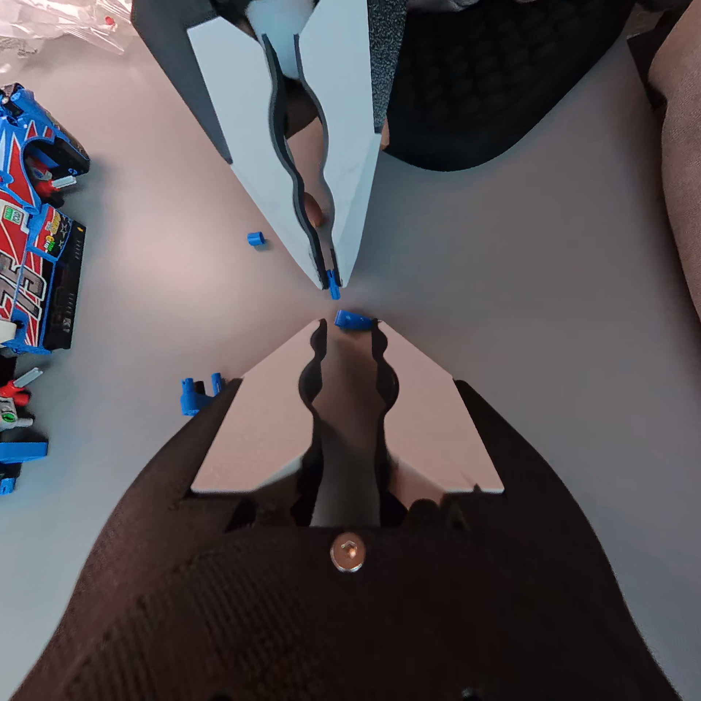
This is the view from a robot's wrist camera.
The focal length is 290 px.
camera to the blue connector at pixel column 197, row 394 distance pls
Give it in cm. Approximately 13.3 centimeters.
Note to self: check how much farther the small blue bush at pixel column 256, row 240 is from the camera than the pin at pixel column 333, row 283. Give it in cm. 2.9 centimeters.
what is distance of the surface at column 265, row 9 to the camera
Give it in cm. Somewhere near 11.1 centimeters.
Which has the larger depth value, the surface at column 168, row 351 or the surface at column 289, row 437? I think the surface at column 168, row 351.
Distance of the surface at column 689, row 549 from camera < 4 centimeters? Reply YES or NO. NO.
